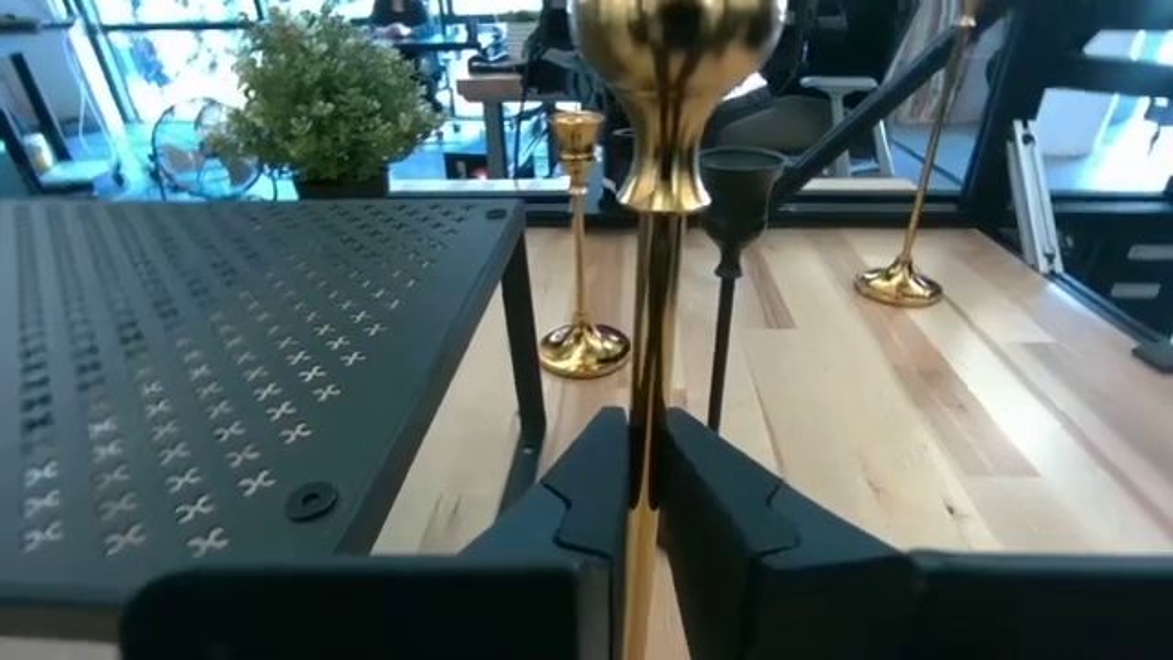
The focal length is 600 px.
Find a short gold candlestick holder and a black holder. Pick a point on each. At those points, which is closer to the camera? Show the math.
Short gold candlestick holder: at (583, 349), depth ≈ 43.3 cm
Black holder: at (739, 167), depth ≈ 21.8 cm
Compare the depths: 21.8 < 43.3
Closer: black holder
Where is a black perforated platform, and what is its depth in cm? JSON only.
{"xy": [233, 336], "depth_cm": 19.4}
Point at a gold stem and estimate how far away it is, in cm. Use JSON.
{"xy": [919, 208], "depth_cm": 48.1}
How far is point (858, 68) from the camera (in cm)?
157.0
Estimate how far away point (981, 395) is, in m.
0.38
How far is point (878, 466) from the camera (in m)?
0.33
